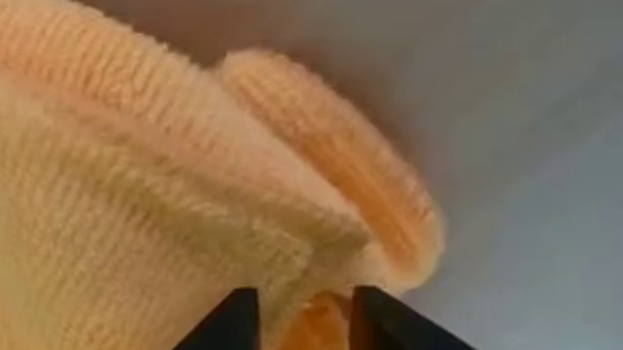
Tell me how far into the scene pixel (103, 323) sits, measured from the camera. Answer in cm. 12.2 centimetres
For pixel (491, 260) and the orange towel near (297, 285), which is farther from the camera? pixel (491, 260)
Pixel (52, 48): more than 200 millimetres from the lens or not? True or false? false
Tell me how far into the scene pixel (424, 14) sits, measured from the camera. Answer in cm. 11.7 centimetres
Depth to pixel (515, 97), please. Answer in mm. 124 millimetres
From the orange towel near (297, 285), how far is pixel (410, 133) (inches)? 1.5 inches
